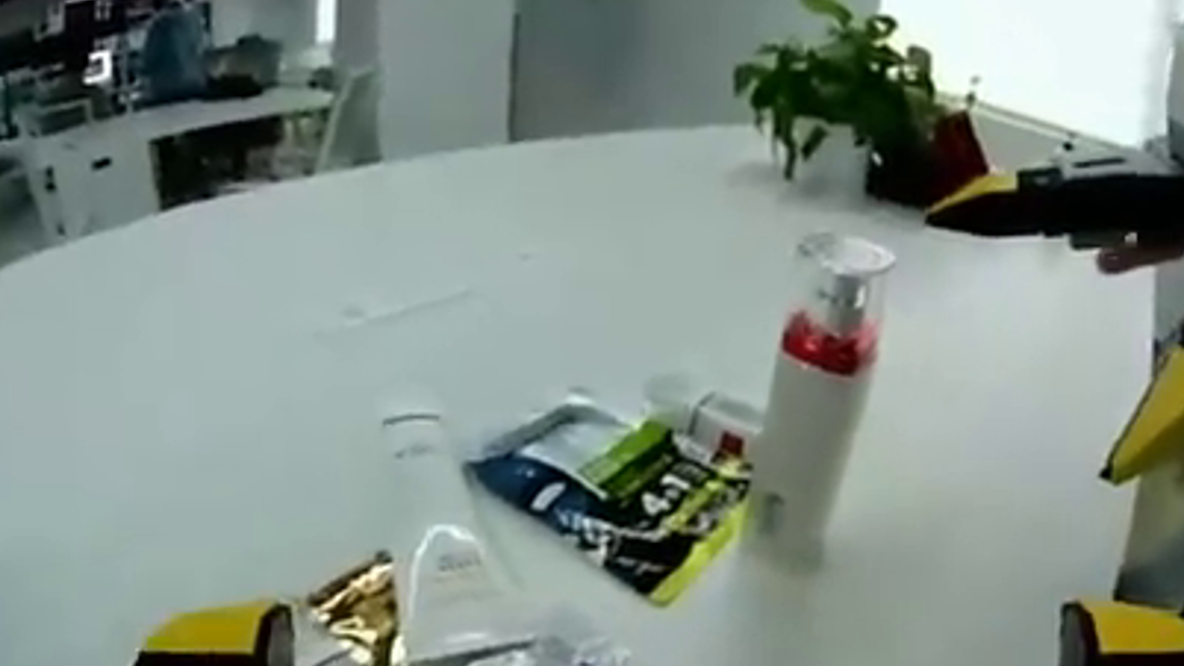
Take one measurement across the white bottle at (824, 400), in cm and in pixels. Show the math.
True size ≈ 4.3 cm
Edges: (769, 388), (861, 409)
Apparent size = √((861 - 769)² + (409 - 388)²) = 94 px
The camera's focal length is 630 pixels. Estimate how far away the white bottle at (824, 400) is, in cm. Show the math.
Depth = focal length · true size / apparent size = 630 · 4.3 / 94 = 28.8 cm
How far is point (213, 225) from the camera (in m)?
0.690
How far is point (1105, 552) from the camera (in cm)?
31.9
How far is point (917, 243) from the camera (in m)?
0.872
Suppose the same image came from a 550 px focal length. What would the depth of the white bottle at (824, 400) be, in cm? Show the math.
Depth = focal length · true size / apparent size = 550 · 4.3 / 94 = 25.2 cm
